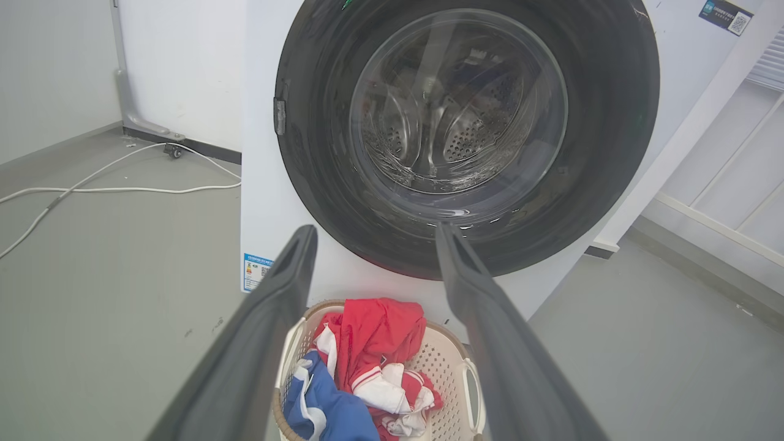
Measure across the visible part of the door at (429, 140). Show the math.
True size: about 48.7 cm
Edges: (277, 140), (648, 140)
Size in pixels = 648 - 277 = 371 px
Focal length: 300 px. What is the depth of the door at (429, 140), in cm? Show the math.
Distance from the camera = focal length * true size / size in pixels = 300 * 48.7 / 371 = 39.4 cm
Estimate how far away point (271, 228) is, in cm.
54.8
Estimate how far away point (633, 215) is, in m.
1.158
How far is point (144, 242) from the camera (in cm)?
72.9
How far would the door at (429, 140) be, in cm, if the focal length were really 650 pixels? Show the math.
Distance from the camera = focal length * true size / size in pixels = 650 * 48.7 / 371 = 85.3 cm
